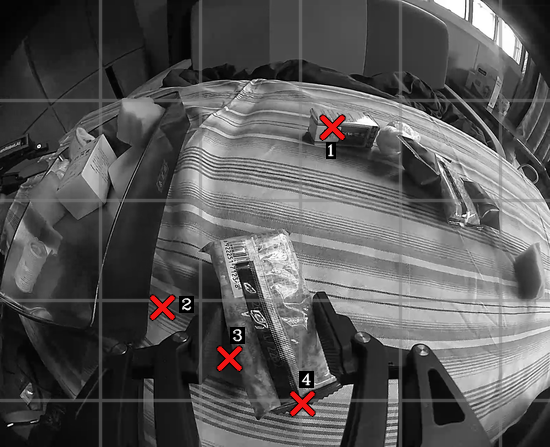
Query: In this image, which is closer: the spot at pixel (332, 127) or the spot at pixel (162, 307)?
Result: Of the spot at pixel (332, 127) and the spot at pixel (162, 307), the camera is closer to the spot at pixel (162, 307).
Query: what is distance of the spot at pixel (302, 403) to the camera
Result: The z-distance from the camera to the spot at pixel (302, 403) is 3.2 inches.
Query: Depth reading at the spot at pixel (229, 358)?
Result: From where the picture was taken, the spot at pixel (229, 358) is about 4.3 inches away.
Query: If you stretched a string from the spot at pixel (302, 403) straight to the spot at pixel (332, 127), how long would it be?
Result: Straight-line distance, the spot at pixel (302, 403) to the spot at pixel (332, 127): 8.7 inches.
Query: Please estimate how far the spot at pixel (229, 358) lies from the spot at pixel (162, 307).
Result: The vector from the spot at pixel (229, 358) to the spot at pixel (162, 307) has a length of 2.3 inches.
